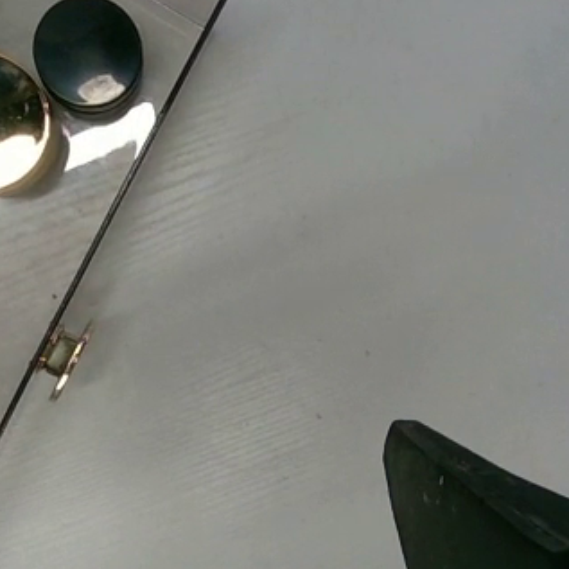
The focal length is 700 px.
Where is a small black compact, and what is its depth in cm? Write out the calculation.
Location: (88, 42)
Endpoints: (35, 54), (142, 54)
Size in the image = 142 - 35 = 107 px
Actual size ≈ 4.4 cm
Distance from the camera = focal length × actual size / size in the image = 700 × 4.4 / 107 = 28.8 cm
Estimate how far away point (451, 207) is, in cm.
34.0
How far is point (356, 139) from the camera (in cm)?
33.3
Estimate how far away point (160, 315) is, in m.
0.341
